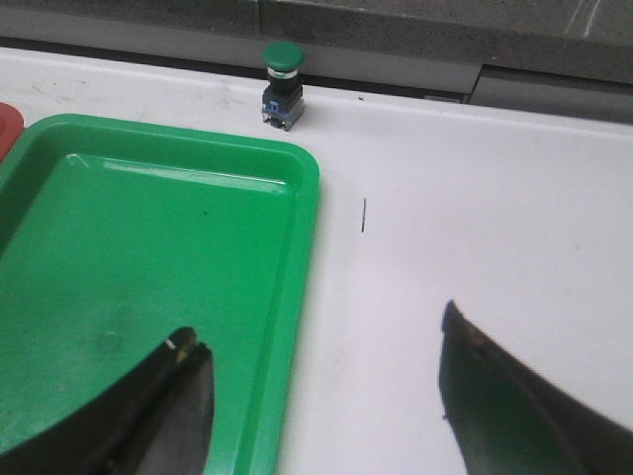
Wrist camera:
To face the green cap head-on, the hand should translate 0.034 m to the left and 0.059 m up.
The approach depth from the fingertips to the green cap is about 0.366 m.
